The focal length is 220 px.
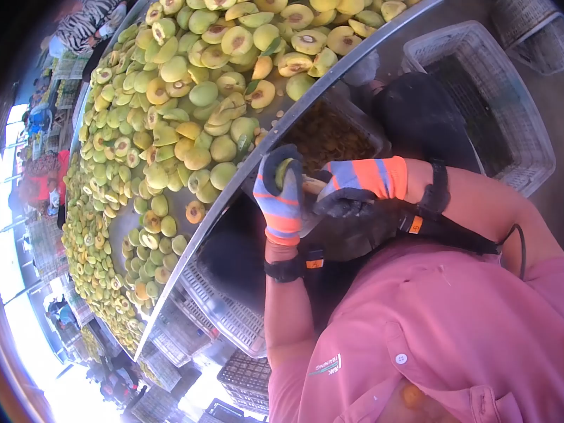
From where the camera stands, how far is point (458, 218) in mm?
217

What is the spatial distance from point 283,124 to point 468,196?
29.8 cm

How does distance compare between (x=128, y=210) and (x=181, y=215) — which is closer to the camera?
(x=181, y=215)

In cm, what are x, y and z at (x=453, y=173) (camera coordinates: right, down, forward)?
(22.0, -5.4, 21.4)

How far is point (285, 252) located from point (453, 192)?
0.26 m

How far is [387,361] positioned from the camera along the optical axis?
155 millimetres

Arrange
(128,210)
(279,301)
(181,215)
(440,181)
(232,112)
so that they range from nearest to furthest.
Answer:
1. (440,181)
2. (279,301)
3. (232,112)
4. (181,215)
5. (128,210)

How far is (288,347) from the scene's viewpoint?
309 mm

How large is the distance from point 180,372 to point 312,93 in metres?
2.79

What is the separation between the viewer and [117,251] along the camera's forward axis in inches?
30.16

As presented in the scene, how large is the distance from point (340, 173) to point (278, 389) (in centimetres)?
32.1

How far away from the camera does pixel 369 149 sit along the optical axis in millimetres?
671

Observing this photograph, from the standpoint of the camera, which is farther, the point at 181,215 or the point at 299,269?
the point at 181,215

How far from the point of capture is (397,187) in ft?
0.83

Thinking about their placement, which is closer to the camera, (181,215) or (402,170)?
(402,170)

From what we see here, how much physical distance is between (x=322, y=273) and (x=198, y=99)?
1.330 feet

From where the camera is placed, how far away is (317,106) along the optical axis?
65.8cm

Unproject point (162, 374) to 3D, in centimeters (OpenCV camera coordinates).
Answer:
(-133.5, 165.8, 153.9)

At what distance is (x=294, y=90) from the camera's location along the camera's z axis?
0.34 metres

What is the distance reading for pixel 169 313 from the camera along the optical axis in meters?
1.07

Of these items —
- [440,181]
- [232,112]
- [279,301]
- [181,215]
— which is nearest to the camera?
[440,181]

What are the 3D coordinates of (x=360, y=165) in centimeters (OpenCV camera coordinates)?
(10.0, -6.1, 26.2)

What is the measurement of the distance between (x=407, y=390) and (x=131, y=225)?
0.85 metres
